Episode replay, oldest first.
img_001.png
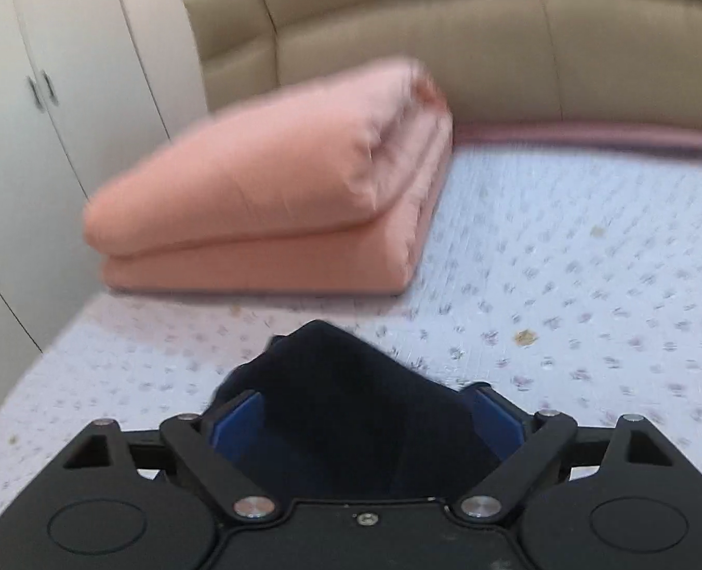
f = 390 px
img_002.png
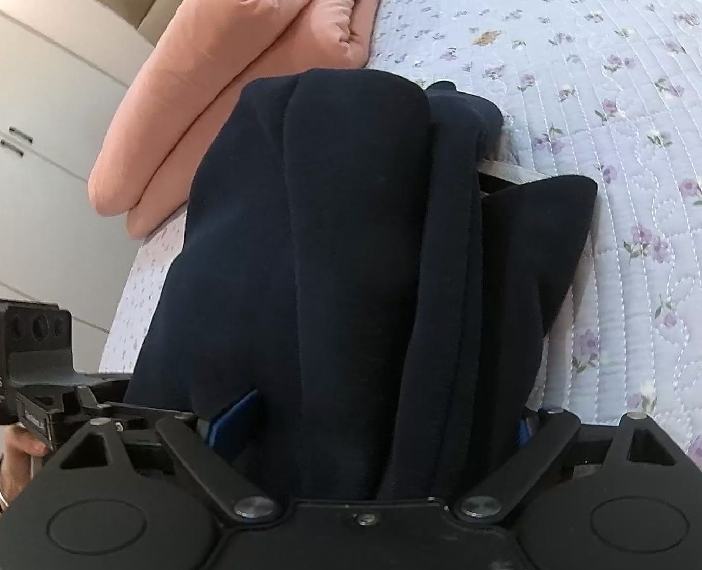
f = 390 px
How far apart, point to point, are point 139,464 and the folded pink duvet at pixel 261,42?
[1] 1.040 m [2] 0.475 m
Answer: 2
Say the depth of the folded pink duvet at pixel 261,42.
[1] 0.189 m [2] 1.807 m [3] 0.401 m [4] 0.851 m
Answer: 3
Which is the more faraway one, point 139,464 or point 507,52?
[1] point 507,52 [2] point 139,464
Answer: 1
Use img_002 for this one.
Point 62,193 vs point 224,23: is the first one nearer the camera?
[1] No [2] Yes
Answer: 1
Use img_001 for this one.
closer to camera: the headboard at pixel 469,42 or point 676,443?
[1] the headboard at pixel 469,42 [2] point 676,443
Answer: 2
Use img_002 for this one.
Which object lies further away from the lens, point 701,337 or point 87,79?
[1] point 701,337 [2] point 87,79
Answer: 2
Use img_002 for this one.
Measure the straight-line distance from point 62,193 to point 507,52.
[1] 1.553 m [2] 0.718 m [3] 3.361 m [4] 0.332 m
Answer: 1
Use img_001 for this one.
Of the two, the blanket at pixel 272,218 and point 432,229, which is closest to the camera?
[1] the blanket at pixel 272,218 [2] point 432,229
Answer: 1
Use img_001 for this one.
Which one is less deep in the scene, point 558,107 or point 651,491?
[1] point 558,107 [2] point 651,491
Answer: 2
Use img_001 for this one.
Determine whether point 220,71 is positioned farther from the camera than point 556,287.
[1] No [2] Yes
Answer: 2
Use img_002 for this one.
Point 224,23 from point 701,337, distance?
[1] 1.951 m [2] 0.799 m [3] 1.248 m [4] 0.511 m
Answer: 4
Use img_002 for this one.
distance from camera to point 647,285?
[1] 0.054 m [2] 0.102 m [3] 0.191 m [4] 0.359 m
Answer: 2
